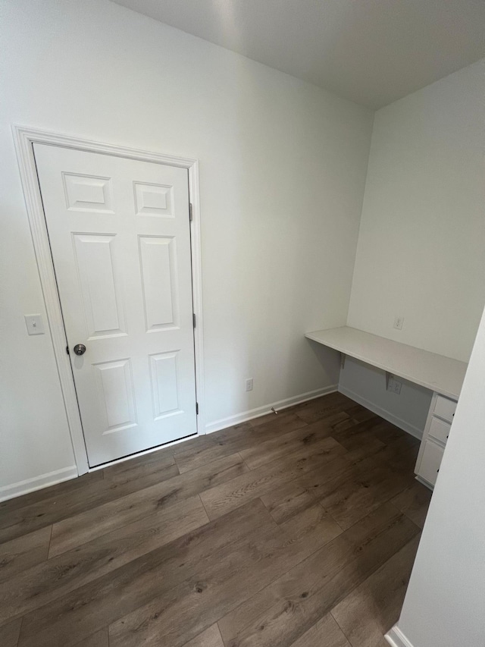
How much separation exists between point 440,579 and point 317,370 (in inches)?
75.1

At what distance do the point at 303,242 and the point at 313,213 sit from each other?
264 mm

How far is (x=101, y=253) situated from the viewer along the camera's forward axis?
1.53 metres

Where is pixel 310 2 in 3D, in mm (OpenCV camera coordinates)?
(351, -1659, 1291)

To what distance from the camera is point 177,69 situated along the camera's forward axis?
1.51 meters

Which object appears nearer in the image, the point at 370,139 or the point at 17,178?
the point at 17,178

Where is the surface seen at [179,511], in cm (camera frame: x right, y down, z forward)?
(-38, 115, 153)

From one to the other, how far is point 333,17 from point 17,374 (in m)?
2.71

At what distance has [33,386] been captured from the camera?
1.52 meters

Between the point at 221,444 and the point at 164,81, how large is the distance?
254 centimetres

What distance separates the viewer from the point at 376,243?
7.86 feet

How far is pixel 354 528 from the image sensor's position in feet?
4.75

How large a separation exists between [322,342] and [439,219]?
4.29 ft

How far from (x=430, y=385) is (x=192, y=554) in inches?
66.5

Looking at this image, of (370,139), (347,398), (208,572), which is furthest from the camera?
(347,398)

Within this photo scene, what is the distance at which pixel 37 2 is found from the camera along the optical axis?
46.2 inches

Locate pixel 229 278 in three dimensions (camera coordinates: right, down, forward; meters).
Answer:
(-0.10, -0.35, 1.96)

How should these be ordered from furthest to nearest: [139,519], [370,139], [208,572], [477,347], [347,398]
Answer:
1. [347,398]
2. [370,139]
3. [139,519]
4. [208,572]
5. [477,347]

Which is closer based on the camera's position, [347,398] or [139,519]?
[139,519]

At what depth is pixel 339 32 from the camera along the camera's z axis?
1.47 m

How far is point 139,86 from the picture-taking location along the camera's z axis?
144 cm

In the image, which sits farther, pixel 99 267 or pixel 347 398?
pixel 347 398

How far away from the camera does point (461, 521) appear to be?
2.56 ft
